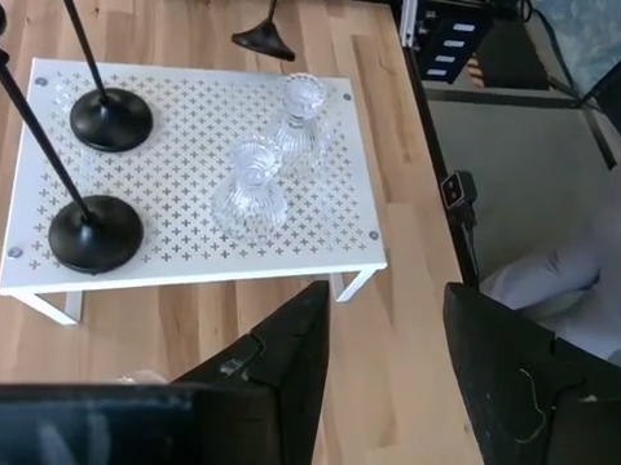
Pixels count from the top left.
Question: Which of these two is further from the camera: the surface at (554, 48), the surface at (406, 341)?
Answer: surface at (554, 48)

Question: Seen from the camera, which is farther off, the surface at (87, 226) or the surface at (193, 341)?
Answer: surface at (193, 341)

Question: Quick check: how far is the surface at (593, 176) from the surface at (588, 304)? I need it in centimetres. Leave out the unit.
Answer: 121.7

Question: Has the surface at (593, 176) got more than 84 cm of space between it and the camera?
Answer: yes

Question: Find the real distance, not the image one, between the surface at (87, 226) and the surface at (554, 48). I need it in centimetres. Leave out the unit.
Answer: 264.3

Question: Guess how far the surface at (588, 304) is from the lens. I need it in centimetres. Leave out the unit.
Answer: 95.9

